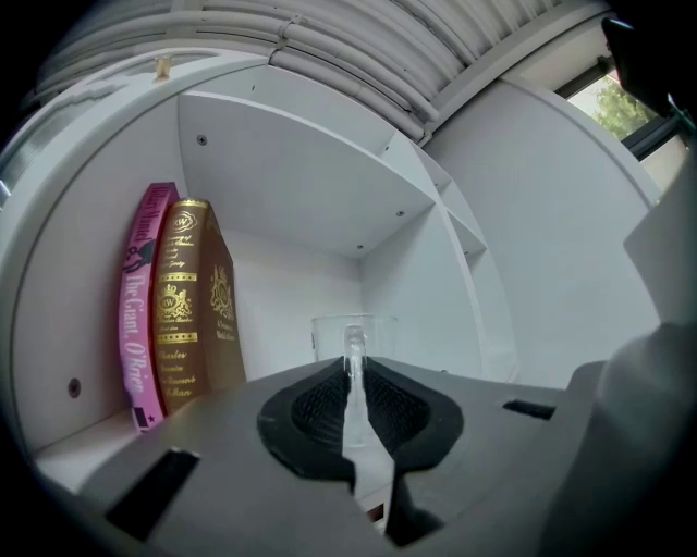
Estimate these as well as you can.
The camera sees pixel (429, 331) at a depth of 23.2 centimeters.
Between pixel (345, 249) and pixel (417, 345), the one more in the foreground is pixel (417, 345).
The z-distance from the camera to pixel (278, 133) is 14.2 centimeters.
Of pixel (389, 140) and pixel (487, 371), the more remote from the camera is pixel (389, 140).
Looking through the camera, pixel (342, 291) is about 37.4 centimeters away.
